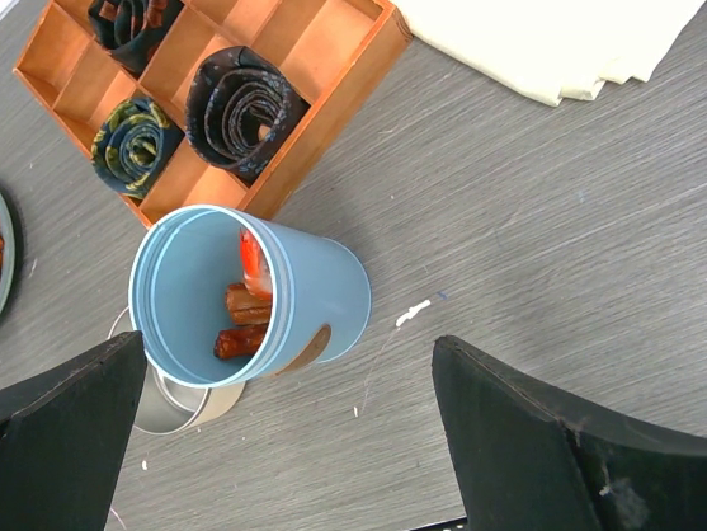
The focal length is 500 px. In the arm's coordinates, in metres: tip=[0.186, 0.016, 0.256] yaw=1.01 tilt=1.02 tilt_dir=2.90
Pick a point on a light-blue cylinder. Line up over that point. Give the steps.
Light-blue cylinder: pixel (187, 261)
Going straight down, the gripper lands at: (442, 330)
Gap right in the image ≈ -0.143 m
Gap up in the image ≈ 0.047 m
Image right, in the arm's axes = (cos(yaw), sin(yaw)) = (cos(1.01), sin(1.01)) = (0.532, 0.847)
Image up, in the arm's axes = (-sin(yaw), cos(yaw)) = (-0.847, 0.532)
Move = gap right × image right + gap up × image up = -0.143 × (0.532, 0.847) + 0.047 × (-0.847, 0.532) = (-0.116, -0.096) m
Target = tip + move = (0.186, 0.016) + (-0.116, -0.096) = (0.070, -0.080) m
Length of the move = √((-0.116)² + (-0.096)²) = 0.151 m
Lined up to begin with (within 0.02 m)? 0.151 ≥ 0.02, so no
